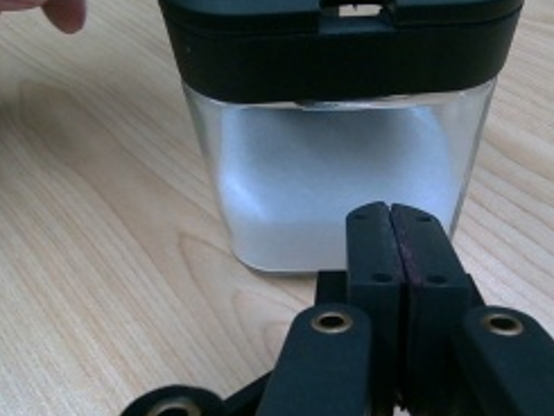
Need to know if the surface at [392, 378] is further from the camera than the surface at [249, 276]. Reply YES or NO.
NO
Which sits closer to the camera, the surface at [437, 197] or the surface at [16, 324], in this frame?
the surface at [437, 197]
Say which is more distant from the camera: the surface at [143, 319] or the surface at [281, 186].
the surface at [143, 319]
Can you measure the surface at [392, 378] to the surface at [16, 324] in inches? Roughly is fine.
5 inches
How far is the surface at [331, 148] from where the picture was taken in inches? Roughly is fine.
5 inches
How far are the surface at [249, 276] and the surface at [331, 148] from each other in inches? Roughly is fine.
2 inches
